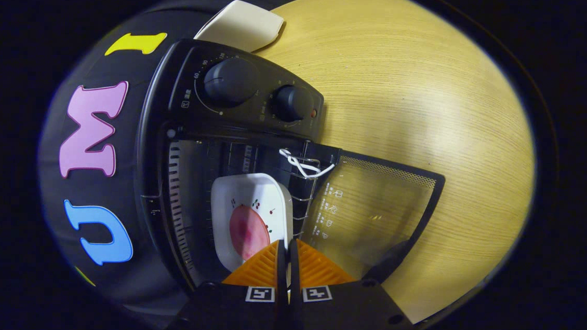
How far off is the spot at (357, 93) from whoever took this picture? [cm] Roughly 19.4 cm from the viewpoint.
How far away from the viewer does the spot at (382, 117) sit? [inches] The camera is 7.1 in from the spot at (382, 117).
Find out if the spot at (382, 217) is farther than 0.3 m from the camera No
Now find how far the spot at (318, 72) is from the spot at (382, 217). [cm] Around 24.7 cm.
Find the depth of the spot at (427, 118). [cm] Somewhere near 14.5 cm.
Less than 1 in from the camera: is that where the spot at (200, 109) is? No
